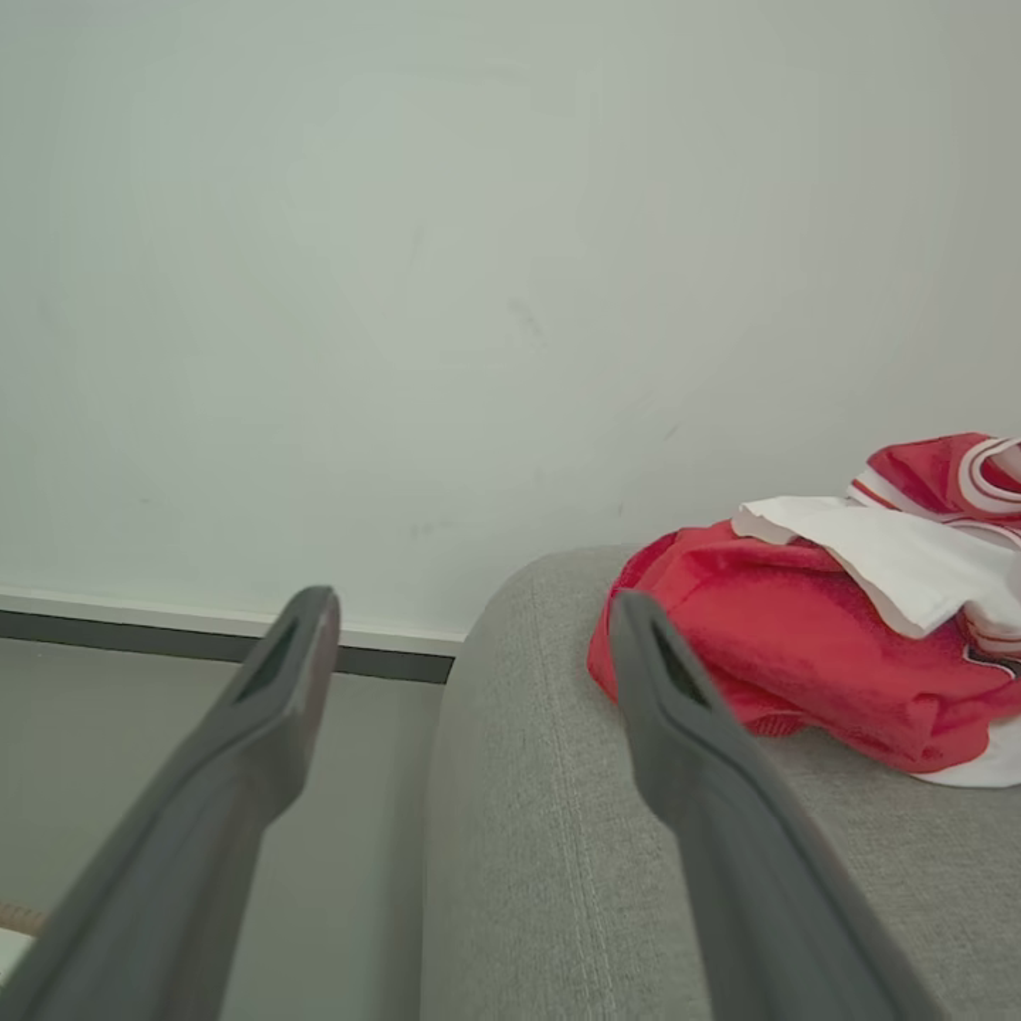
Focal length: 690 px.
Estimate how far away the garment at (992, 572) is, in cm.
29.3
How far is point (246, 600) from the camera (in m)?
0.777
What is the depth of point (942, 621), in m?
0.267
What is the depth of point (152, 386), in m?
0.649
